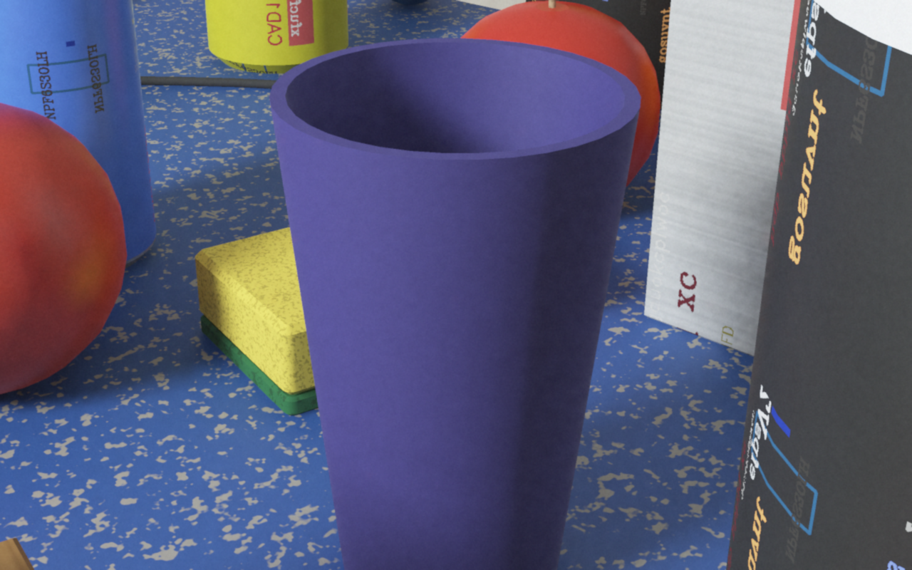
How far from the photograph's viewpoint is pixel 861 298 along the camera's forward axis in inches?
5.53

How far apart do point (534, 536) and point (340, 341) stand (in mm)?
62

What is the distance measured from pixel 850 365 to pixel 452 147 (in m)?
0.16

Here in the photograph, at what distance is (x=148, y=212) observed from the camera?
43.1 cm

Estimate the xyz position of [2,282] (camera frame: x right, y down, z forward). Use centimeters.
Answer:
(-11.1, -0.1, 32.0)

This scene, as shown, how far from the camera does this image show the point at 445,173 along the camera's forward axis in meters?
0.22

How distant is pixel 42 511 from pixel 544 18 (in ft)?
0.75

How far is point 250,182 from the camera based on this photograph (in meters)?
0.50

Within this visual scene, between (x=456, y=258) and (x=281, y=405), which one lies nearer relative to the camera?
(x=456, y=258)

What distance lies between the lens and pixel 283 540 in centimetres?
30.6

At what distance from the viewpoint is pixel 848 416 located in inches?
5.76

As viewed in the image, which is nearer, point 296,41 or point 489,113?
point 489,113

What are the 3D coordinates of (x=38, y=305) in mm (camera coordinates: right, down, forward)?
(-104, 5, 328)

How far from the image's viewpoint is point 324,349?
0.842ft

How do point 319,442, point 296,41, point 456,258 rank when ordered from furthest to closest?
point 296,41 > point 319,442 > point 456,258

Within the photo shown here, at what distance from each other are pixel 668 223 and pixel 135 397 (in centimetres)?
16.0

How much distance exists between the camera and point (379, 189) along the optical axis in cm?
22.6

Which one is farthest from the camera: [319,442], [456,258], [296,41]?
[296,41]

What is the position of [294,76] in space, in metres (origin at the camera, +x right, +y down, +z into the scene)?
(-0.032, -0.041, 0.258)

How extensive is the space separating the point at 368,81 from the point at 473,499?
90 millimetres

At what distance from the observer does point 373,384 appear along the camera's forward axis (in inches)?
9.85

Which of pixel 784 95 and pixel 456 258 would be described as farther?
pixel 784 95

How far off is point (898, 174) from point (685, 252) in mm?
255
